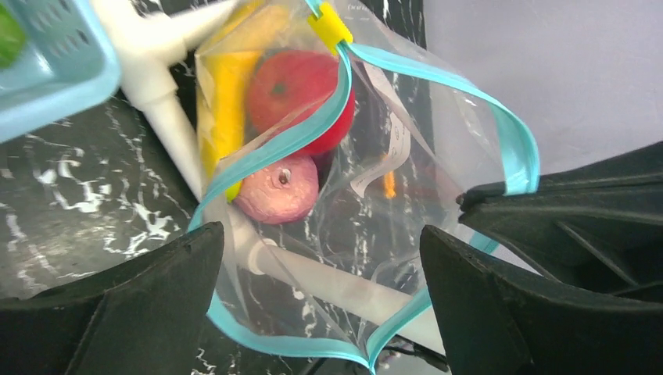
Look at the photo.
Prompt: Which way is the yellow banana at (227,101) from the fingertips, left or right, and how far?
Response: That's 0.067 m to the left.

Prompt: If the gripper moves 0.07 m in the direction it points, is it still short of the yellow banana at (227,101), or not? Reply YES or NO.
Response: YES

